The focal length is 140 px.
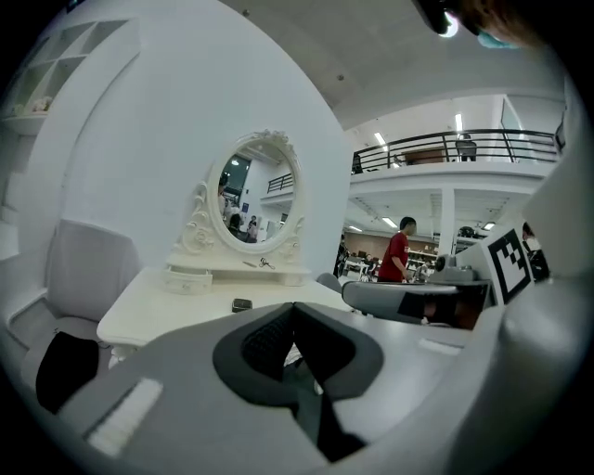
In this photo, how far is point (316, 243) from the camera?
1047 millimetres

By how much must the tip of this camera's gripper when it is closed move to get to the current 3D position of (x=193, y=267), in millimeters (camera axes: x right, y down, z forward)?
(-382, 65, 337)

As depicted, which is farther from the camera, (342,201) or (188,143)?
(342,201)

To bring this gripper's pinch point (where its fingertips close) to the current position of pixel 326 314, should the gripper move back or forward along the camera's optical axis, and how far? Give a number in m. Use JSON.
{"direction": "back", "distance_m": 0.028}

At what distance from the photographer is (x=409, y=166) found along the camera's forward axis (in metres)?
2.175

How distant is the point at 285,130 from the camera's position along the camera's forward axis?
76.2 cm

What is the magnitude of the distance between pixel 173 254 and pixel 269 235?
0.500 meters

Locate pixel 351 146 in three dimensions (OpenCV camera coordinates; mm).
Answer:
(607, -963, 1284)

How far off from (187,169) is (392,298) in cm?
80.0

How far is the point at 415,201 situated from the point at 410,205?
1.475 ft

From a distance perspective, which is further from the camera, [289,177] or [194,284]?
[289,177]

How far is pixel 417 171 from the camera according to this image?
2.034 meters

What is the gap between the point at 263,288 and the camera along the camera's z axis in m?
0.641

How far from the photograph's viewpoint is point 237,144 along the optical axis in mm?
594

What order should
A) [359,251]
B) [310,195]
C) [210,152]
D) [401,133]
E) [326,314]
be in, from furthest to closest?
[359,251] → [401,133] → [310,195] → [210,152] → [326,314]

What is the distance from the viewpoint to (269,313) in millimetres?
86

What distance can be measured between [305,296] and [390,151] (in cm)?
404.0

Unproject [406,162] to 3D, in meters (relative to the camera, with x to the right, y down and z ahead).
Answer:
(2.901, -1.891, 2.786)

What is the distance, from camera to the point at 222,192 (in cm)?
61.9

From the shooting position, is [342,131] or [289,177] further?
[342,131]

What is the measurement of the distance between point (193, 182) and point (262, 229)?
0.428m

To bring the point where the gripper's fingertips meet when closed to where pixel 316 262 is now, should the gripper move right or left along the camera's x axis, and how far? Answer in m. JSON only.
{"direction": "right", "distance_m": 0.167}

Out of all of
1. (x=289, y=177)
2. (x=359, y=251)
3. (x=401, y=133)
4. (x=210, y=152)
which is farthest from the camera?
(x=359, y=251)

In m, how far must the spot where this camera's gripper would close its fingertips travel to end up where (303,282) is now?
0.729

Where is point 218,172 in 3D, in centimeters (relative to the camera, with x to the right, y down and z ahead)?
(-34.9, -29.4, 56.5)

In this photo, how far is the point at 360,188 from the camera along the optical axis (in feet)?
11.315

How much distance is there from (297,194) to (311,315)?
0.852 metres
